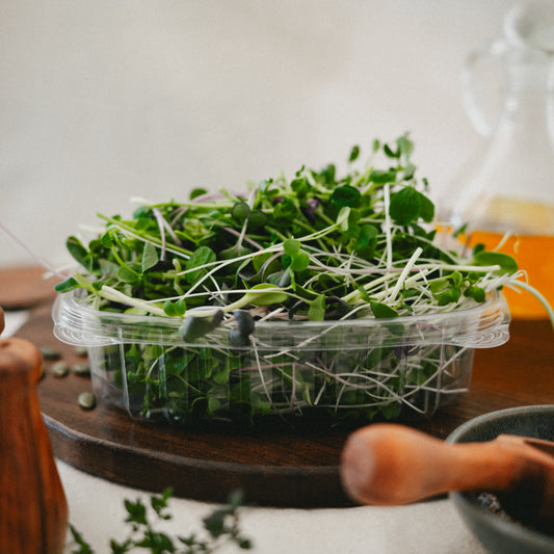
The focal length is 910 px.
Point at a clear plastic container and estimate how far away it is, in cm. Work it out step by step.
Pixel: (281, 365)
Edge pixels: (62, 340), (505, 340)
Size in pixels = 505 − 62 = 443 px
True size ≈ 17.2 cm
Depth = focal length × true size ÷ size in pixels = 910 × 17.2 ÷ 443 = 35.3 cm
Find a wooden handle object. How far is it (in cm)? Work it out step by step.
Pixel: (437, 465)
Edge pixels: (341, 465), (553, 467)
Size in pixels = √((553 − 341)² + (467 − 465)²) = 212 px
True size ≈ 6.2 cm
Depth = focal length × true size ÷ size in pixels = 910 × 6.2 ÷ 212 = 26.6 cm
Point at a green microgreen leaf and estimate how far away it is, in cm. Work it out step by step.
Pixel: (199, 263)
Edge pixels: (188, 281), (209, 247)
Size in pixels = √((209 − 188)² + (281 − 247)²) = 40 px
True size ≈ 1.6 cm
Depth = focal length × true size ÷ size in pixels = 910 × 1.6 ÷ 40 = 36.4 cm
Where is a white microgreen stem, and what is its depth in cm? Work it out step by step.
Pixel: (146, 237)
Edge pixels: (98, 216), (189, 257)
Size in pixels = √((189 − 98)² + (257 − 216)²) = 100 px
True size ≈ 4.3 cm
Depth = focal length × true size ÷ size in pixels = 910 × 4.3 ÷ 100 = 39.1 cm
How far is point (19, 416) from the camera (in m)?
0.282
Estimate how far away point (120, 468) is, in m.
0.349
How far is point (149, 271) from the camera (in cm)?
38.3
